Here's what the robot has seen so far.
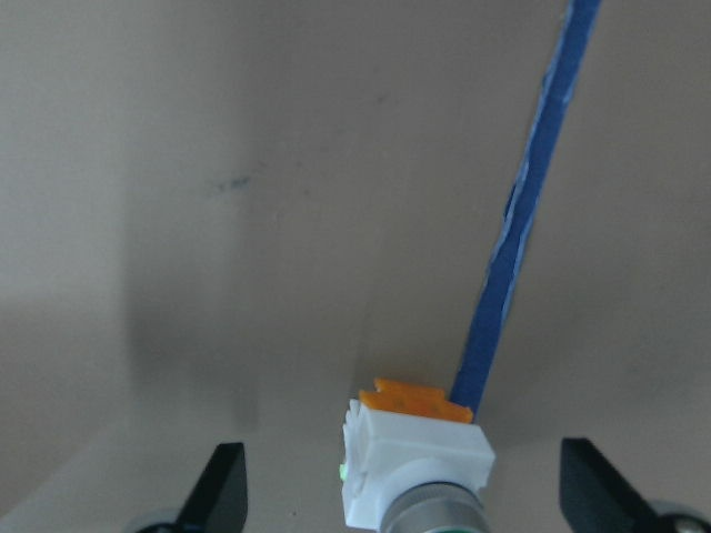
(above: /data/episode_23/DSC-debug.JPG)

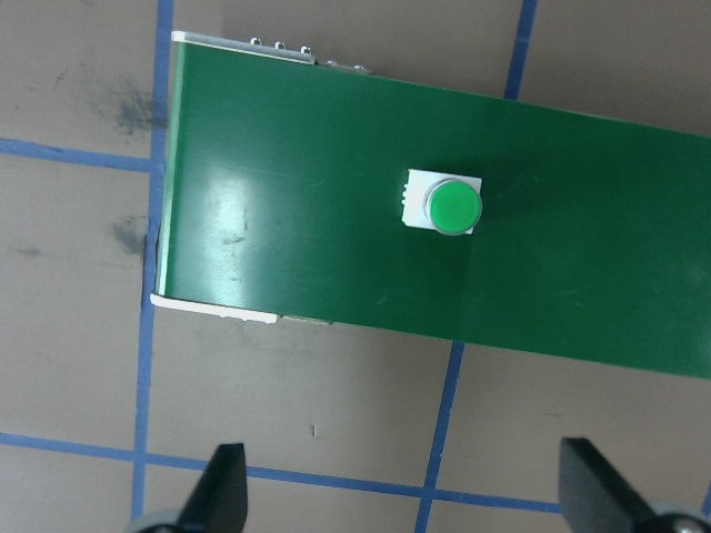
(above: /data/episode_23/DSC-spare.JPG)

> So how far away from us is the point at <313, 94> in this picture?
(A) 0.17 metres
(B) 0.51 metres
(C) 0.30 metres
(C)
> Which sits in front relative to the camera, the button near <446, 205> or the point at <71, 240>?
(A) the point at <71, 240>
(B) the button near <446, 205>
(B)
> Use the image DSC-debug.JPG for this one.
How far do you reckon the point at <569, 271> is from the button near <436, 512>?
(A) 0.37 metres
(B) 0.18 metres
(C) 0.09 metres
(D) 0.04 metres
(C)
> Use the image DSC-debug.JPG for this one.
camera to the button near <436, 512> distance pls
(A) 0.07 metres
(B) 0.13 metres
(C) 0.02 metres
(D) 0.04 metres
(B)
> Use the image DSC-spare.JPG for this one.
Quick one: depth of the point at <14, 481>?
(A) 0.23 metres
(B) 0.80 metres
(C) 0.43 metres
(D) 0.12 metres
(C)
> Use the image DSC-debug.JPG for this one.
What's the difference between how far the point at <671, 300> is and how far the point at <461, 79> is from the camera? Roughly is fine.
0.03 metres
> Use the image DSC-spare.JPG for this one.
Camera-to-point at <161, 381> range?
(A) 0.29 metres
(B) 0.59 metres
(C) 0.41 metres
(C)
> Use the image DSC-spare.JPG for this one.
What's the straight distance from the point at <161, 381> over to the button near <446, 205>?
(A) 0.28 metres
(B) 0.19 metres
(A)
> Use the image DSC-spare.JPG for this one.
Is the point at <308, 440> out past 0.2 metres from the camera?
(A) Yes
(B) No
(A)
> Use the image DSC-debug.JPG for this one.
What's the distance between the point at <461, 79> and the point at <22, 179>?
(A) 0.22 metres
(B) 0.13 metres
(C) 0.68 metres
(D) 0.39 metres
(B)
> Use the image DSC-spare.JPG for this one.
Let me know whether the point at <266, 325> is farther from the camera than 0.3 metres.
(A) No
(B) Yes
(B)
